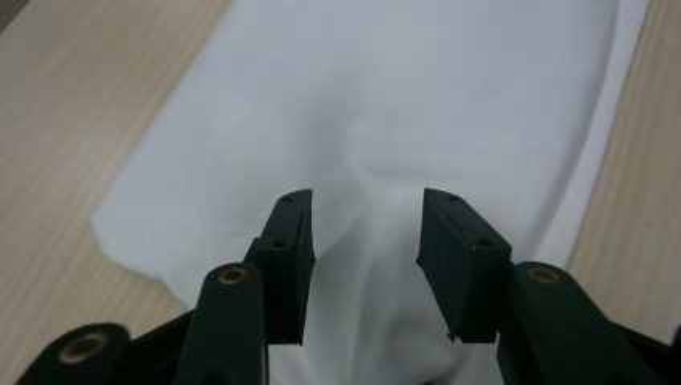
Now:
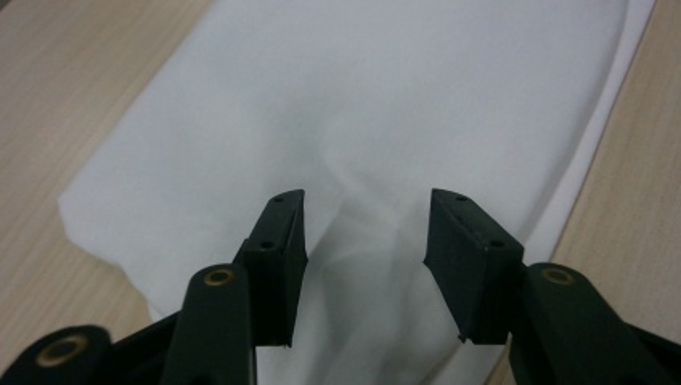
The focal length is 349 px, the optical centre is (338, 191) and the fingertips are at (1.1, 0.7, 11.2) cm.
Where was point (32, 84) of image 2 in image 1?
[47, 103]
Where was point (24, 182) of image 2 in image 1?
[51, 200]
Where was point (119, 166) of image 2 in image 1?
[151, 181]
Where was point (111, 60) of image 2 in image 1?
[126, 75]
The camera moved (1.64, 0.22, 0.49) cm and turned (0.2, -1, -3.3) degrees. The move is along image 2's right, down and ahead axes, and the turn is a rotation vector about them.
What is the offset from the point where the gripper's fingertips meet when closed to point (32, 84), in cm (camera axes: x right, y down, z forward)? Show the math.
Match in image 1: (47, 103)
Lens distortion: small
Corrected for the turn = (47, 103) rotated by (-0.2, 1, 3.3) degrees = (63, 89)
Disparity in x = 63 - 32 = 31 px
Pixels from centre = 63 - 338 = -275 px
Depth = (focal length × move right - pixels from centre × move ahead) / disparity = (349 × 1.64 - (-275) × 0.49) / 31 = (572.36 - (-134.75)) / 31 = 707.11 / 31 = 22.8 cm
Right of the camera ≈ -20.2 cm
Down from the camera ≈ -7.1 cm
Offset = (right, down, depth) - fingertips = (-20.2, -7.1, 22.8) - (1.1, 0.7, 11.2) = (-21.3, -7.8, 11.6) cm
Between the fingers? no
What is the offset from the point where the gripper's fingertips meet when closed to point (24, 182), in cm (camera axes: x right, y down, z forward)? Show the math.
Match in image 1: (51, 200)
Lens distortion: small
Corrected for the turn = (51, 200) rotated by (-0.2, 1, 3.3) degrees = (61, 185)
Disparity in x = 61 - 24 = 37 px
Pixels from centre = 61 - 338 = -277 px
Depth = (focal length × move right - pixels from centre × move ahead) / disparity = (349 × 1.64 - (-277) × 0.49) / 37 = (572.36 - (-135.73)) / 37 = 708.09 / 37 = 19.1 cm
Right of the camera ≈ -17.4 cm
Down from the camera ≈ -0.5 cm
Offset = (right, down, depth) - fingertips = (-17.4, -0.5, 19.1) - (1.1, 0.7, 11.2) = (-18.5, -1.2, 7.9) cm
Between the fingers? no
